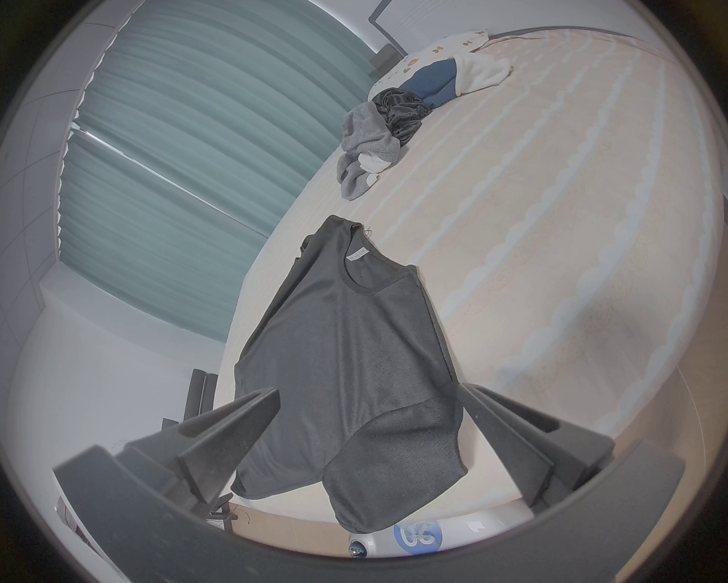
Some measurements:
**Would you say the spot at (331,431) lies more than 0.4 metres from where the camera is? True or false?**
False.

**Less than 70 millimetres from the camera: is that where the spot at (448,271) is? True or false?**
False.

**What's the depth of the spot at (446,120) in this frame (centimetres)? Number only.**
29.8

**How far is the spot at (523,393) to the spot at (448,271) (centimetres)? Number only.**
12.5

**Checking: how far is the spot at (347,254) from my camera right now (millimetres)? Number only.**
324

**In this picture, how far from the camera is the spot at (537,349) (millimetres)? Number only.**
105

